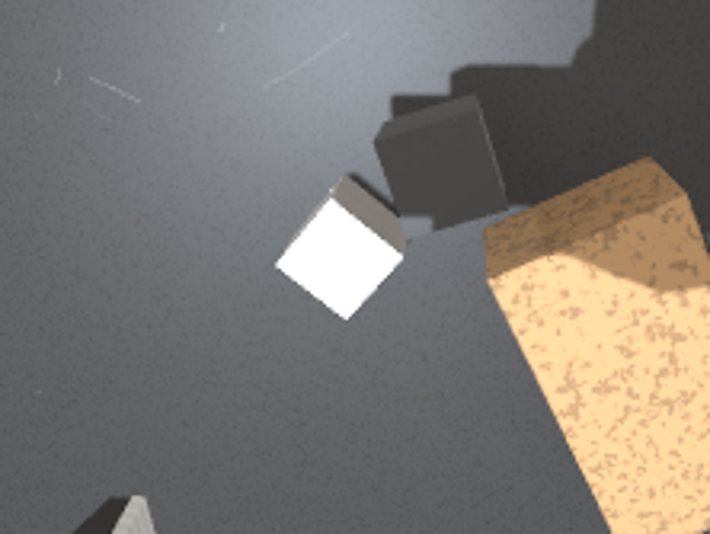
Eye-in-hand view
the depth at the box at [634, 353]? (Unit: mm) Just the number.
248

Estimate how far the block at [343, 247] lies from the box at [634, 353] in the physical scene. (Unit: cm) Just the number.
11.1

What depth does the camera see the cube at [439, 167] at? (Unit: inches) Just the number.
9.9

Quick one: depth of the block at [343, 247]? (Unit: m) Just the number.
0.271

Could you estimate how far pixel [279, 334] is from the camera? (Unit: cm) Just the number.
32.6

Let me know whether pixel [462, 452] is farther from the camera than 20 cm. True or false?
True

